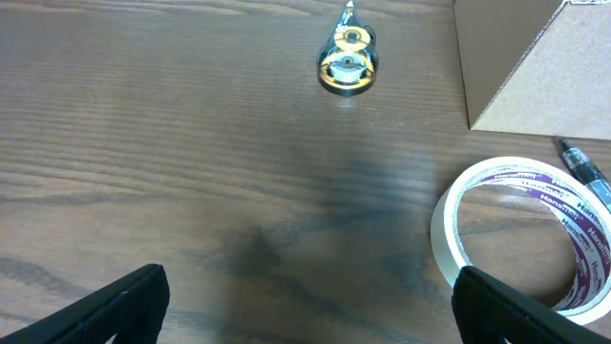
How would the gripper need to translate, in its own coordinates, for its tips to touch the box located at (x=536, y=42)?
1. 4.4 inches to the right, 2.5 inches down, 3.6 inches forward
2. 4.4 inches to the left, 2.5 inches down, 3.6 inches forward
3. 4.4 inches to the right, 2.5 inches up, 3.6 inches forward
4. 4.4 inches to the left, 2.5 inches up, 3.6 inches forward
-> 3
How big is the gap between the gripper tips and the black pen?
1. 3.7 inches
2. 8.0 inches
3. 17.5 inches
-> 2
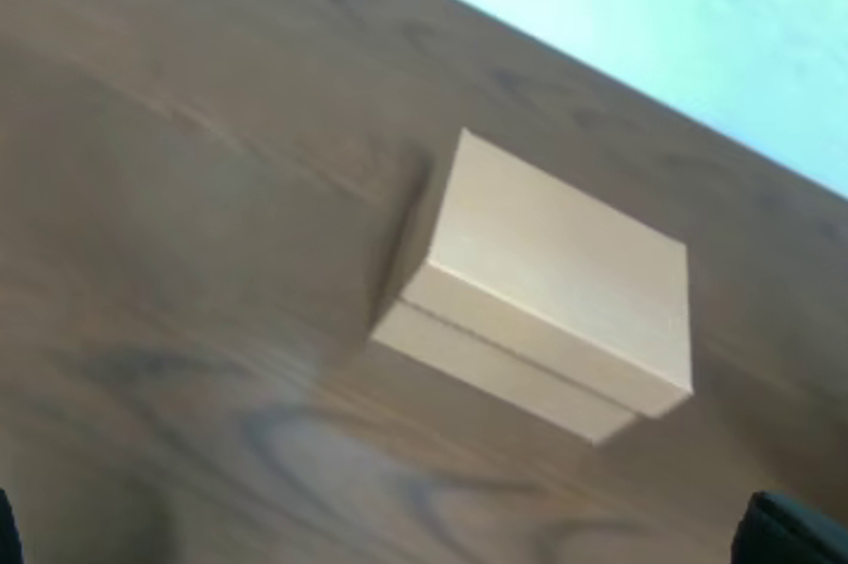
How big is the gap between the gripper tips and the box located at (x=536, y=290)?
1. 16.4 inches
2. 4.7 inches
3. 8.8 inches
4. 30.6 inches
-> 1
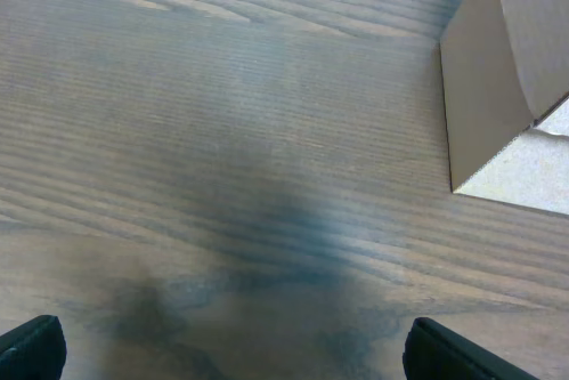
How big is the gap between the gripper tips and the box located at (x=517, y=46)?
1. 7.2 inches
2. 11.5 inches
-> 1
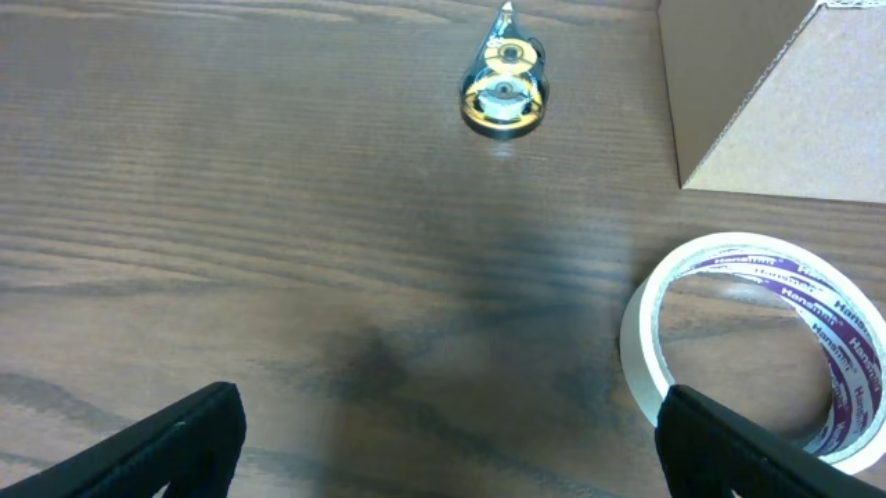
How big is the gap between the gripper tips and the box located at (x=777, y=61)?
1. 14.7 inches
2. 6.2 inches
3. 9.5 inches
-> 2
